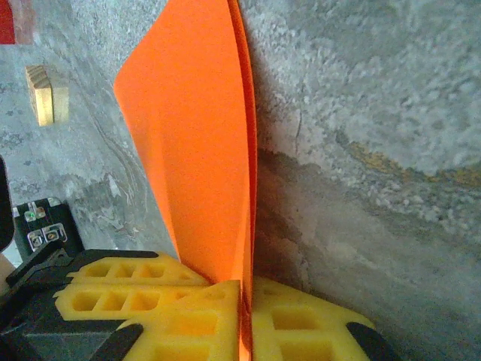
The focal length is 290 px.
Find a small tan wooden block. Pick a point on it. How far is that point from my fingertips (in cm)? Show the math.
Where the fingertips would meet: pixel (244, 292), depth ≈ 9.3 cm
Small tan wooden block: pixel (37, 79), depth ≈ 27.8 cm
Forward = object depth - fingertip depth = 27.8 - 9.3 = 18.5 cm
Right of the fingertips ≈ -19.6 cm
Down from the fingertips ≈ -13.3 cm
Distance = sqrt(forward^2 + right^2 + down^2) = sqrt(18.5^2 + (-19.6)^2 + (-13.3)^2) = 30.1 cm
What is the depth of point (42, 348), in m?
0.10
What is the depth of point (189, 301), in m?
0.07
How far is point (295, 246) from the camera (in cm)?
8.6
